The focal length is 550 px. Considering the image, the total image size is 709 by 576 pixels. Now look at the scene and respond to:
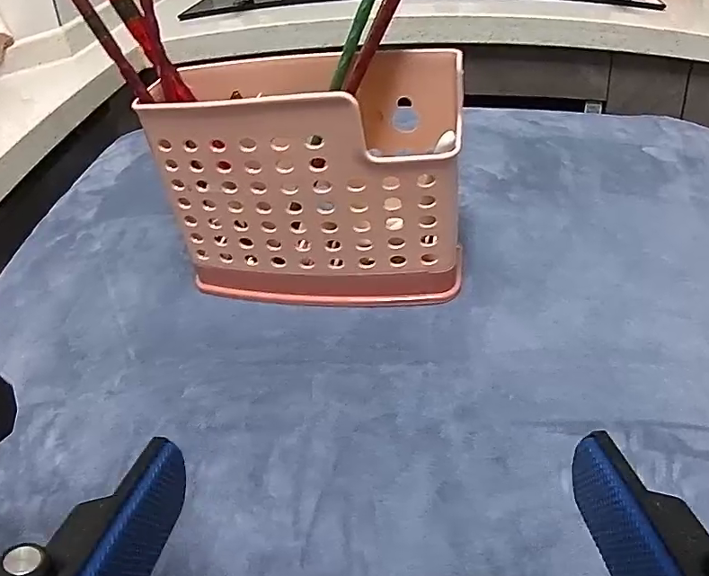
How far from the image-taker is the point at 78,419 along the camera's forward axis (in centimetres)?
32.1

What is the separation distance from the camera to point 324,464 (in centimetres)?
28.3

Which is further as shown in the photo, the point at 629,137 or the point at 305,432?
the point at 629,137

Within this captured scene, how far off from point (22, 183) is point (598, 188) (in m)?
0.595

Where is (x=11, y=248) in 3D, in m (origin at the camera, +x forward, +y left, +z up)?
(0.542, 0.388, 0.046)

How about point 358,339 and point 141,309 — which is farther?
point 141,309

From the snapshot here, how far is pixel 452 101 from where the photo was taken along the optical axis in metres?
0.314

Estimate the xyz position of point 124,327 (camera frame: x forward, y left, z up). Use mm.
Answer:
(377, 166, -28)

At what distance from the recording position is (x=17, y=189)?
1.772 ft

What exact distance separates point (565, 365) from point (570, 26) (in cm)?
52.4

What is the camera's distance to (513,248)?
387 mm

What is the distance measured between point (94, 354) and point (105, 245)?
0.423 feet

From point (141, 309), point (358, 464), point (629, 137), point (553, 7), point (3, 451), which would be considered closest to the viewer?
point (358, 464)

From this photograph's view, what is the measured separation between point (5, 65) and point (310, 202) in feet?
2.676

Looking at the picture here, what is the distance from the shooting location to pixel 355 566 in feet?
0.788

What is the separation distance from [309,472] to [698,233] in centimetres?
33.8

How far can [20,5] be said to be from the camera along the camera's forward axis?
2.327ft

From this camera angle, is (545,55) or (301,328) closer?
(301,328)

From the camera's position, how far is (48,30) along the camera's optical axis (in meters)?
0.740

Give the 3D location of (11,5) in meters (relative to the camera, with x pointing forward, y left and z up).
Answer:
(0.709, 0.576, 0.468)

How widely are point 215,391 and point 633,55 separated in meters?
0.675

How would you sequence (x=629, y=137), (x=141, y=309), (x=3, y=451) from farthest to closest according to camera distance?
(x=629, y=137)
(x=141, y=309)
(x=3, y=451)

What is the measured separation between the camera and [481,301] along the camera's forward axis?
0.353 m
